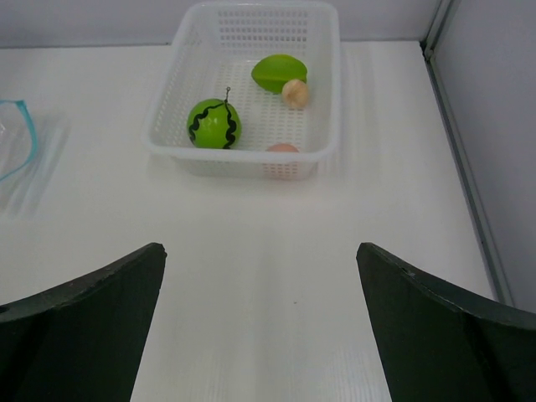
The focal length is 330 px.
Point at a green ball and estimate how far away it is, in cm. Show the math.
Location: (214, 126)
Opposite edges: (187, 123), (240, 123)
Span in pixels = 240 - 187 = 53 px
Actual span ≈ 7.8 cm
Distance from the camera = focal length × actual span / span in pixels = 330 × 7.8 / 53 = 48.6 cm
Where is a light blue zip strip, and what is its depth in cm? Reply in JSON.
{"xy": [19, 104], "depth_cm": 55.2}
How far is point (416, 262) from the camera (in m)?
0.433
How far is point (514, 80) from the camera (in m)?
0.416
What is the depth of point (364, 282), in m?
0.141
